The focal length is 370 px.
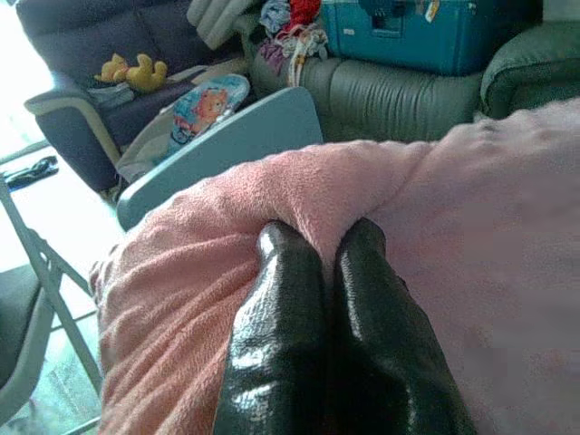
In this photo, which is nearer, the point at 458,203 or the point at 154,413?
the point at 154,413

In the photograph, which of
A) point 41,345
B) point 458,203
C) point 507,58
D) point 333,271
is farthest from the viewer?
point 507,58

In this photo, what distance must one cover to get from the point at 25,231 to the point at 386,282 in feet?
2.509

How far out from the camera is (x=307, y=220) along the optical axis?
3.37 inches

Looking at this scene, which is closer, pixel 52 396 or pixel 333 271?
pixel 333 271

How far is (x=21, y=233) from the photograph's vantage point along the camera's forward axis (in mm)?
643

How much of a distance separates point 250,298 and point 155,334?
56 millimetres

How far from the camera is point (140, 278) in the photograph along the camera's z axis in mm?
119

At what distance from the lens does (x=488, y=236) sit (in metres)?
0.119

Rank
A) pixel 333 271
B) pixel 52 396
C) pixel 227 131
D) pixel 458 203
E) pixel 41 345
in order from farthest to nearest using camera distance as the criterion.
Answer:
pixel 52 396
pixel 41 345
pixel 227 131
pixel 458 203
pixel 333 271

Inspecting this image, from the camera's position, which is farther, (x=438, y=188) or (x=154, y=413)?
(x=438, y=188)

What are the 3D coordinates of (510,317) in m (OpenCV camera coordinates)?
(0.059, 0.027, 0.100)

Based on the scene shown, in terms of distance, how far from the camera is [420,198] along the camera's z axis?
11.6cm

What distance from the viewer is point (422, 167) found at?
0.120 m

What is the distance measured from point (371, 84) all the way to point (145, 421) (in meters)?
1.143

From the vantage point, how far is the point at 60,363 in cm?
101.7

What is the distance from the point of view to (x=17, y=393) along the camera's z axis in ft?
1.724

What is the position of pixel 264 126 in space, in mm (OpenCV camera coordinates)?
(-44, -135, 535)

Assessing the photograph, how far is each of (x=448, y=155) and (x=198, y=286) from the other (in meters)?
0.095

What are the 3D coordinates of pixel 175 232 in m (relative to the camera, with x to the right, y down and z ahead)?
(-0.042, 0.005, 0.130)

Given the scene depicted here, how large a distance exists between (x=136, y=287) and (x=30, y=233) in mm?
692

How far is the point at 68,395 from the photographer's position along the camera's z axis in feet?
3.081

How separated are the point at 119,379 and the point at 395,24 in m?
1.111
